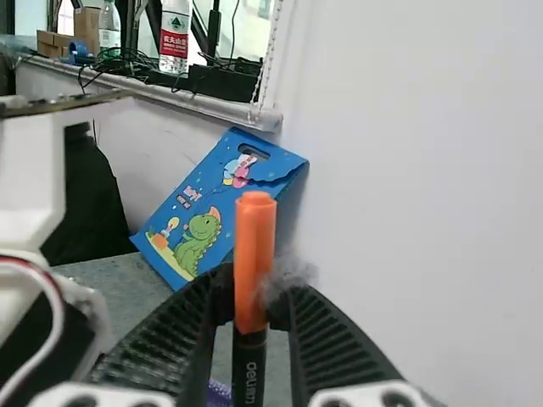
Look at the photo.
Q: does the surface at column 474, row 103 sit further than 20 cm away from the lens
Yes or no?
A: Yes.
